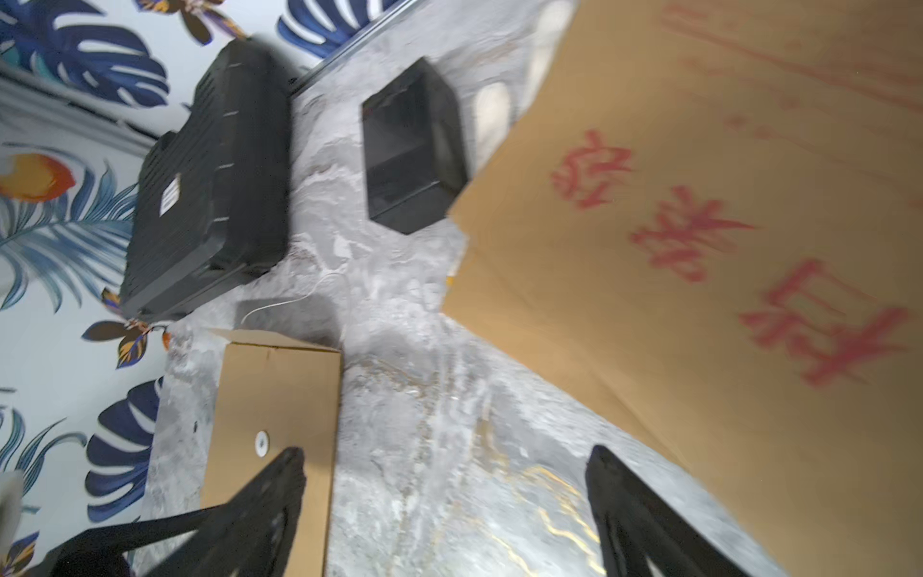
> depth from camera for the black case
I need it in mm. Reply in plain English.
Looks like 362 millimetres.
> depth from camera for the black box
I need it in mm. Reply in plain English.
Looks like 233 millimetres.
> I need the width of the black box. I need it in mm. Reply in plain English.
roughly 80 millimetres
